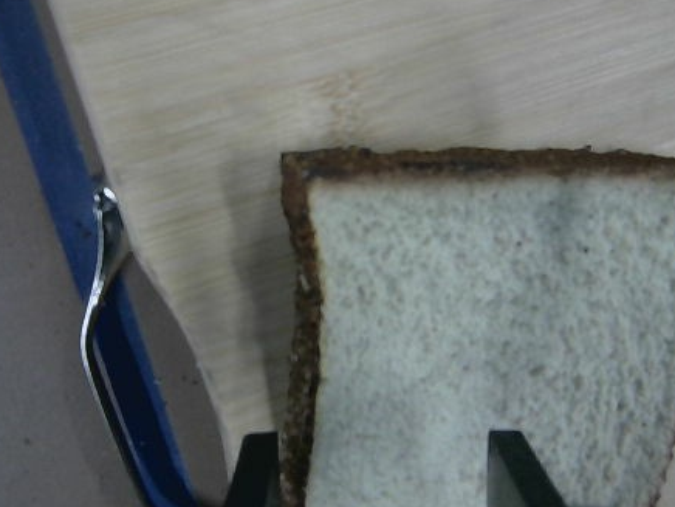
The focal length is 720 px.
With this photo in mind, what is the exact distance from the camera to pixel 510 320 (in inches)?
6.35

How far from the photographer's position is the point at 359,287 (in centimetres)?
14.7

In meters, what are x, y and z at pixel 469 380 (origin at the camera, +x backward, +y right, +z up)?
(-0.163, 0.030, -0.028)

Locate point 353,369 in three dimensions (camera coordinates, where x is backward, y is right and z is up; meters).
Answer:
(-0.153, 0.003, -0.024)

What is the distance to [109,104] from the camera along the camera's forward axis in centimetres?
13.3

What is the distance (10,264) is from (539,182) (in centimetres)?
11.2

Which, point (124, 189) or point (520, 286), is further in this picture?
point (520, 286)

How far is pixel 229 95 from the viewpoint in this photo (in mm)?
139

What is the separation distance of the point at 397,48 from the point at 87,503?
126mm

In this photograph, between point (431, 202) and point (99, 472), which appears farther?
point (99, 472)

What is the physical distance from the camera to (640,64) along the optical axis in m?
0.169

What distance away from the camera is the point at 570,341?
0.169m

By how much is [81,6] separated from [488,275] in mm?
97

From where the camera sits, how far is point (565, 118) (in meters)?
0.168

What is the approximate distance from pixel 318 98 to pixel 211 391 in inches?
2.67

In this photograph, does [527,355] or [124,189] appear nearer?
[124,189]

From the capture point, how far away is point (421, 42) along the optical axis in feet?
0.493

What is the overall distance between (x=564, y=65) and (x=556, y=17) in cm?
1.1

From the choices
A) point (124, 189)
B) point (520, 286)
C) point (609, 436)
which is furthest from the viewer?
point (609, 436)

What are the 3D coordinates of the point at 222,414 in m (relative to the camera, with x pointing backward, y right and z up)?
(-0.161, -0.025, -0.035)

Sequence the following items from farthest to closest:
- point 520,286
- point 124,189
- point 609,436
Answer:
point 609,436, point 520,286, point 124,189

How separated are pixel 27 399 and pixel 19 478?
20mm

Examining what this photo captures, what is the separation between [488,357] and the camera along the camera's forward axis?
6.40 inches
